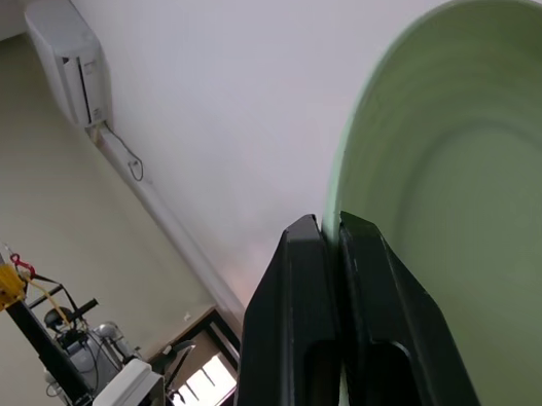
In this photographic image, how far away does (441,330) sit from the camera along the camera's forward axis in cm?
6.6

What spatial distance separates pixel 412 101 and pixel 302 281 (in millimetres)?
81

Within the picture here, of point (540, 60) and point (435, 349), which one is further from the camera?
point (540, 60)

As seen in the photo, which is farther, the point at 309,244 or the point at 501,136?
the point at 501,136

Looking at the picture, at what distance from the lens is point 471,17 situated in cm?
12.2

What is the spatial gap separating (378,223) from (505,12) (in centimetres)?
8.2

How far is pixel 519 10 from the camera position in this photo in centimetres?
12.9

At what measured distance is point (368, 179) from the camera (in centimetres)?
11.6

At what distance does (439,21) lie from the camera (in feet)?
0.38

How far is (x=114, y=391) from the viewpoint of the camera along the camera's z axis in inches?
10.45

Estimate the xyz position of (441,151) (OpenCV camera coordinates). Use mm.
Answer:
(58, -17, 135)

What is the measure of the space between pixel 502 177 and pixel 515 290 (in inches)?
1.63

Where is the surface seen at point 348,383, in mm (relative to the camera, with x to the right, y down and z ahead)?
(14, 32, 72)

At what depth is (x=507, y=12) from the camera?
0.417ft

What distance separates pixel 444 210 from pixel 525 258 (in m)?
0.04

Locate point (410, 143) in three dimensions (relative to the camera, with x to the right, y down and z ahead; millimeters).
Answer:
(45, -19, 128)

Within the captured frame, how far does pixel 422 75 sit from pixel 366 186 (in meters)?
0.04

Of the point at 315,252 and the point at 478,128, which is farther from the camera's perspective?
the point at 478,128

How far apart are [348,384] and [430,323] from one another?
19 millimetres

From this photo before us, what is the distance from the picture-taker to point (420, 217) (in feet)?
0.43

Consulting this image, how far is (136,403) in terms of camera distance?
0.857 ft
